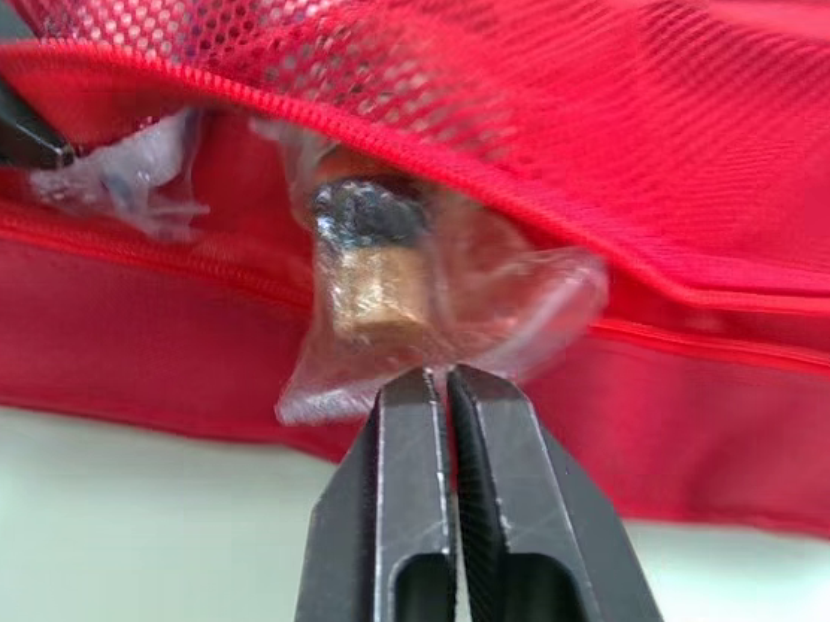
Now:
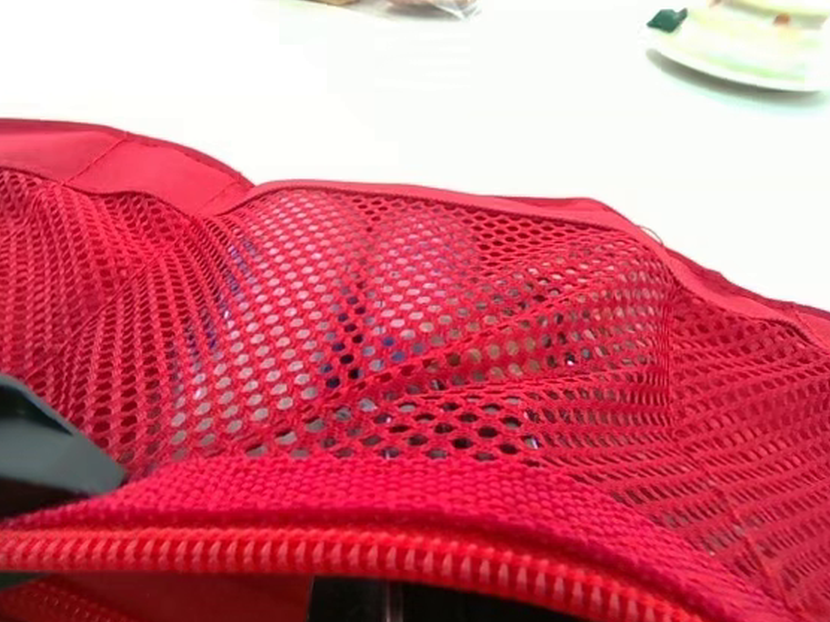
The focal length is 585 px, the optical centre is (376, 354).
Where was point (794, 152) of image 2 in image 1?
out of view
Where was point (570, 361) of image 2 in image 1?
out of view
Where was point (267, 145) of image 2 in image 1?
out of view
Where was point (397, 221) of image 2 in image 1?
out of view
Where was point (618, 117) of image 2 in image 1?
out of view
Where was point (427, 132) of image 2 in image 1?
out of view
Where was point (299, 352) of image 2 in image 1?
out of view
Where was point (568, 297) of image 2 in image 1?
out of view
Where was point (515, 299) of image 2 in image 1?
out of view
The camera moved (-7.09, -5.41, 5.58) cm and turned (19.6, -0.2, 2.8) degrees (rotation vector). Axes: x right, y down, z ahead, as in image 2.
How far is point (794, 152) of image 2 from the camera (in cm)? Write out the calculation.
Same point in image 1: out of view, so can't triangulate
Depth by eye ≈ 27.1 cm
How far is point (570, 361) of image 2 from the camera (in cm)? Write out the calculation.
Same point in image 1: out of view, so can't triangulate
Depth by eye ≈ 11.0 cm
